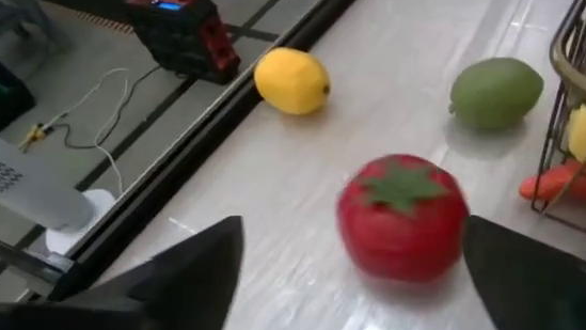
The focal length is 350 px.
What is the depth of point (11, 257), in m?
0.226
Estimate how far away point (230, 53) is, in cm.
169.6
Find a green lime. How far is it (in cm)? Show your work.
Location: (496, 91)
Opposite edges: (496, 58), (496, 130)
Apparent size = 130 − 58 = 72 px
Physical size ≈ 4.9 cm
Distance from the camera = focal length × physical size ÷ apparent size = 350 × 4.9 ÷ 72 = 23.8 cm
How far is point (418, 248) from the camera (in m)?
0.150
